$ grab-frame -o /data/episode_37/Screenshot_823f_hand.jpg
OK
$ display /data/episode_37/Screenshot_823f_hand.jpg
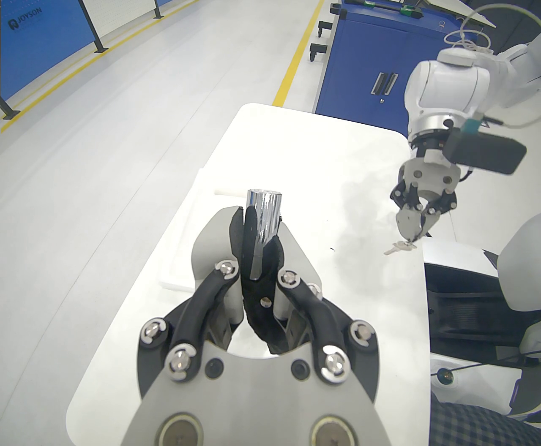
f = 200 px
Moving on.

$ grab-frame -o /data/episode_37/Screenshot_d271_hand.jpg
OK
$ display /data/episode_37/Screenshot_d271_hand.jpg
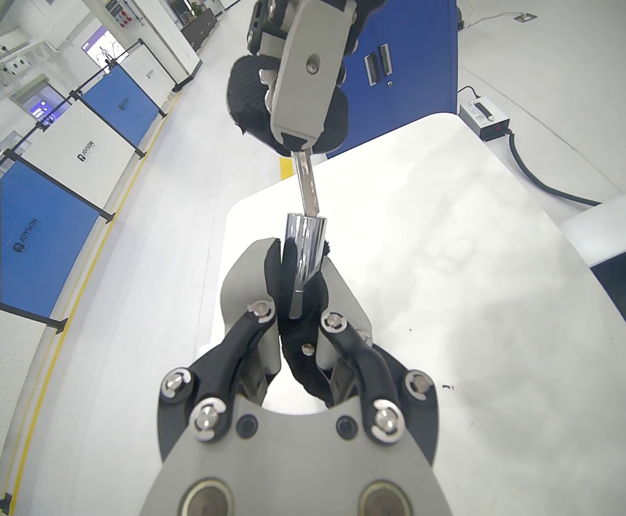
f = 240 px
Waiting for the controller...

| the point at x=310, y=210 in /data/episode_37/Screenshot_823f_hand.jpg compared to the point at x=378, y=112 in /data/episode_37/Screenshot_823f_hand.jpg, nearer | point at x=310, y=210 in /data/episode_37/Screenshot_823f_hand.jpg |
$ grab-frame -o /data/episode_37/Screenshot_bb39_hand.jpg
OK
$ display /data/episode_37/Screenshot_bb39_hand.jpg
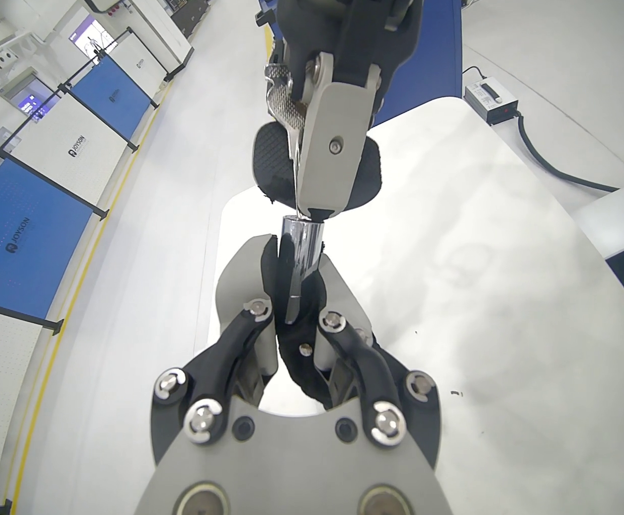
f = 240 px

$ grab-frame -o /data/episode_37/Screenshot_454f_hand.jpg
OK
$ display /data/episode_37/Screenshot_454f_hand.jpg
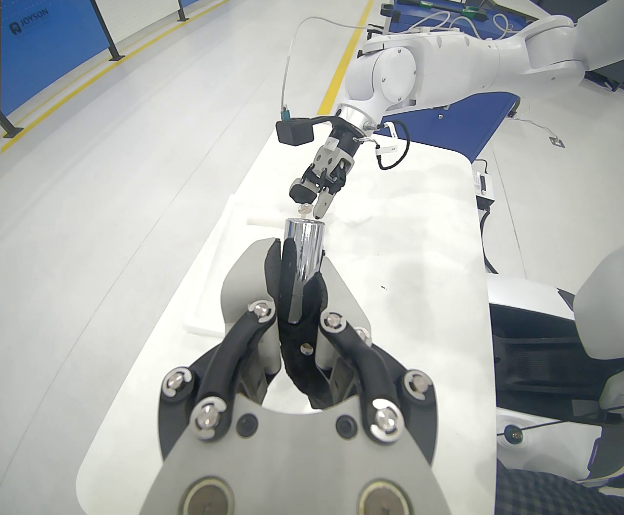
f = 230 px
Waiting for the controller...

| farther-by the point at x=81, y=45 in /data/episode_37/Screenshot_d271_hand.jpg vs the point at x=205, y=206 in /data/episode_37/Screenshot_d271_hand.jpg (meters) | 1.67 |
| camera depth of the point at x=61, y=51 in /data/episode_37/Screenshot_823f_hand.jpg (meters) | 2.02 |
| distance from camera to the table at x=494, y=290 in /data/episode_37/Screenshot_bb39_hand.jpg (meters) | 0.31 |
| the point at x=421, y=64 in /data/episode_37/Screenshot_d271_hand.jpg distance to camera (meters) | 0.87 |
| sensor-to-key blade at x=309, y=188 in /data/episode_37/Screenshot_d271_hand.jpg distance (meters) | 0.11 |
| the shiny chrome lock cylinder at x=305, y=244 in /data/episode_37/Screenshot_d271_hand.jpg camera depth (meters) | 0.11 |
